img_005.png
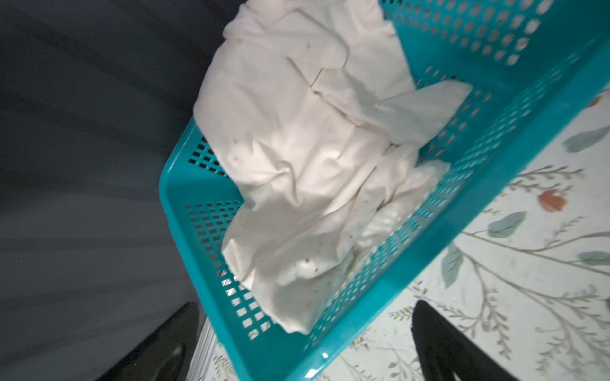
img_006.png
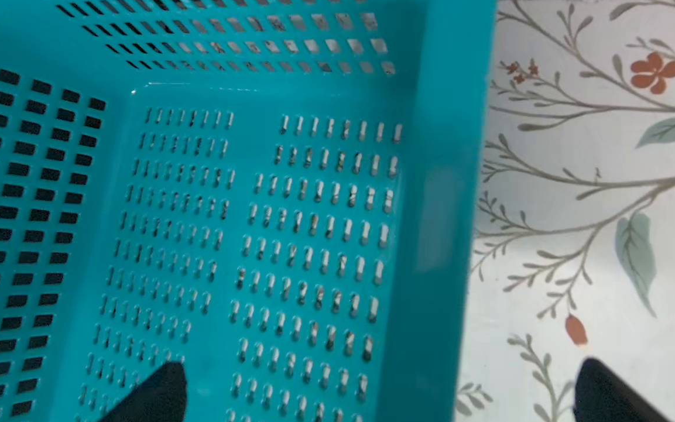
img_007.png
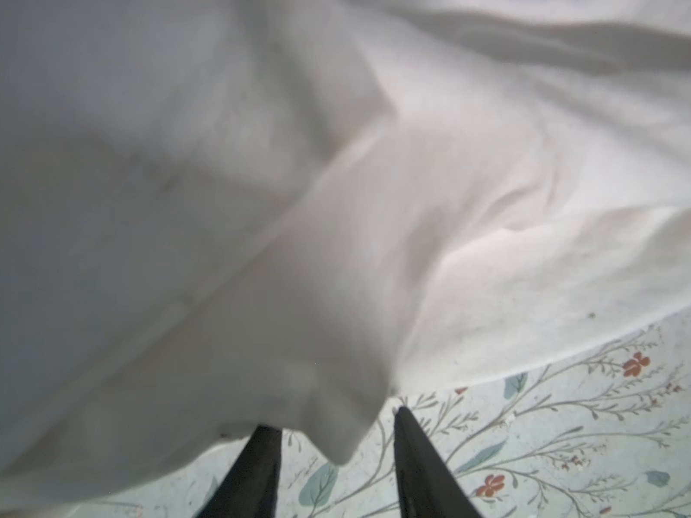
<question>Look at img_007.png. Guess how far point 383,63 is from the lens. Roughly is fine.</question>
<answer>7 centimeters</answer>
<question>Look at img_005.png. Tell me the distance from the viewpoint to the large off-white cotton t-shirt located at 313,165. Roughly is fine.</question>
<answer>26 centimeters</answer>
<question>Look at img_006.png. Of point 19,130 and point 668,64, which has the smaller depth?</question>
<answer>point 668,64</answer>
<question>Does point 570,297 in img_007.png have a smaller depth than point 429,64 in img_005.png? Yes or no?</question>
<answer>yes</answer>
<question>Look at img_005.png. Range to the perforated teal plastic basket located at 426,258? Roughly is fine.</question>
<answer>12 centimeters</answer>
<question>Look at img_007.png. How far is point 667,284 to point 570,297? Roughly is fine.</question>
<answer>3 centimeters</answer>
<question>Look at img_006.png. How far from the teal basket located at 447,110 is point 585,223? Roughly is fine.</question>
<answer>11 centimeters</answer>
